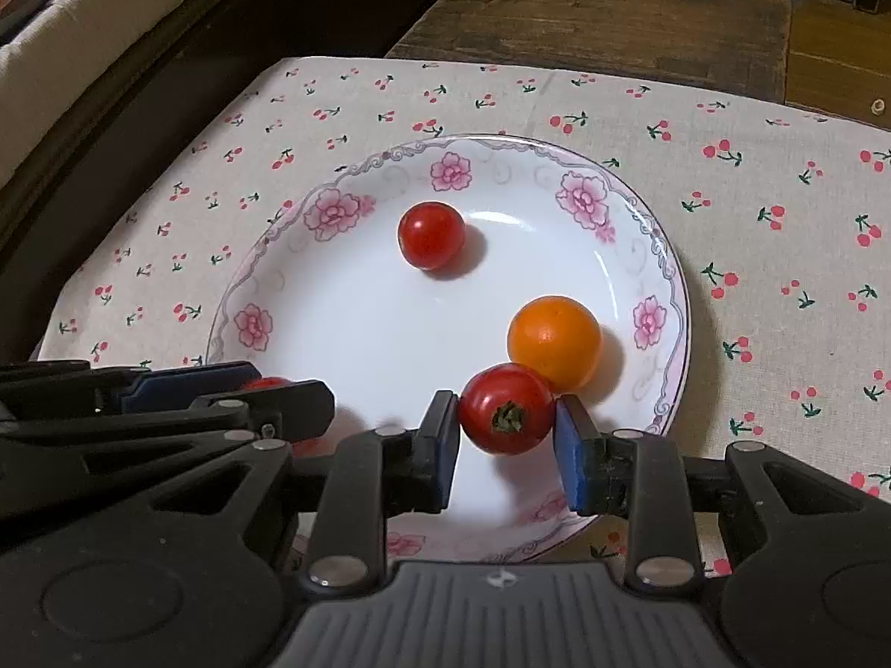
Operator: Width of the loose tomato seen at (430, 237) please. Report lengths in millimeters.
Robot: 28 mm
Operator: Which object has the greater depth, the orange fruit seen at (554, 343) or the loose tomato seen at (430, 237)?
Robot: The loose tomato
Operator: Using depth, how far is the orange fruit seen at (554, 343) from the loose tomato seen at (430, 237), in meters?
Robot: 0.07 m
